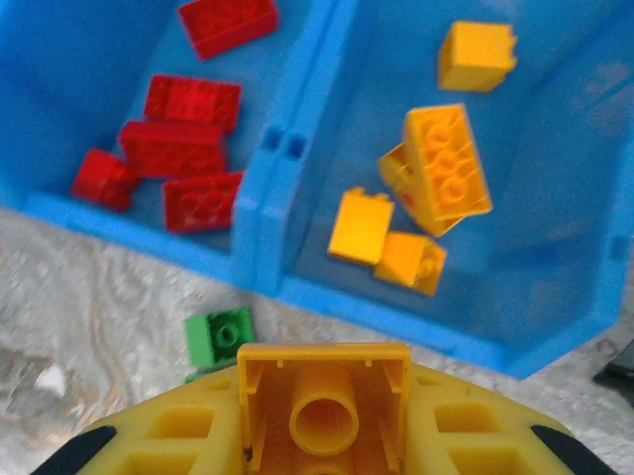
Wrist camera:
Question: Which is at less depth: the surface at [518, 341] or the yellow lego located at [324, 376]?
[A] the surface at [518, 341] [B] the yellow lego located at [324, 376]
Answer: [B]

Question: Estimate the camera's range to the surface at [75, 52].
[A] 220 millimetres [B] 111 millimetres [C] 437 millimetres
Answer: [A]

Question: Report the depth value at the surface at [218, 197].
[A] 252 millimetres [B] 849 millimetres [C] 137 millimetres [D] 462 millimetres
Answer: [A]

